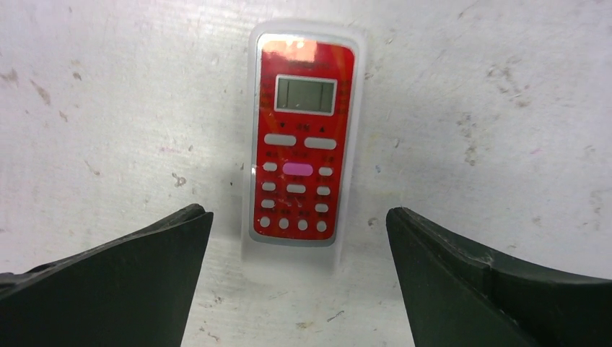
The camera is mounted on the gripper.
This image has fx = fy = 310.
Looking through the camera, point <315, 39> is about 0.153 m away.
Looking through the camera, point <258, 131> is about 0.148 m away.
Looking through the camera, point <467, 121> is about 0.165 m away.
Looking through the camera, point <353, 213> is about 0.178 m away.
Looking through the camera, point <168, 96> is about 0.159 m away.
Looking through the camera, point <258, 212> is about 0.161 m away.
